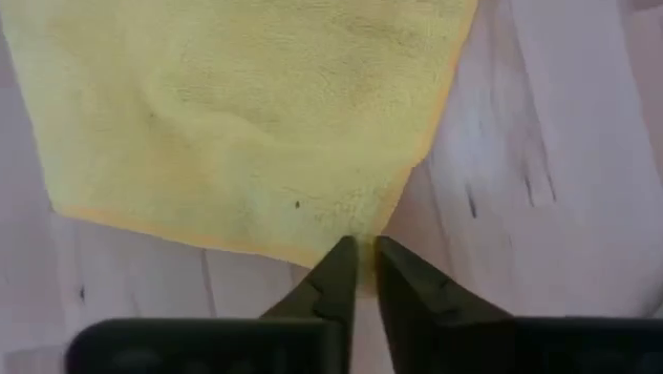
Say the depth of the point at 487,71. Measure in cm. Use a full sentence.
Seen from the camera, the point at 487,71 lies at a depth of 16.2 centimetres.
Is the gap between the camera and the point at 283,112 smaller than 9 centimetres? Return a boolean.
false
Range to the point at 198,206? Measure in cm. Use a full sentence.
The camera sees the point at 198,206 at a depth of 16.0 centimetres.
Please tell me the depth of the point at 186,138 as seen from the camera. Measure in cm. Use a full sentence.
From the look of it, the point at 186,138 is 15.8 centimetres from the camera.
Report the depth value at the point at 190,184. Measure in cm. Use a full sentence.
The point at 190,184 appears at a camera distance of 15.9 centimetres.
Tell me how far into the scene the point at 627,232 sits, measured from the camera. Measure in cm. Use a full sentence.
The depth of the point at 627,232 is 15.1 centimetres.
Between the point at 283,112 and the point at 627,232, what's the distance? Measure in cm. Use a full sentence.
Measured point to point, the point at 283,112 and the point at 627,232 are 16.4 centimetres apart.
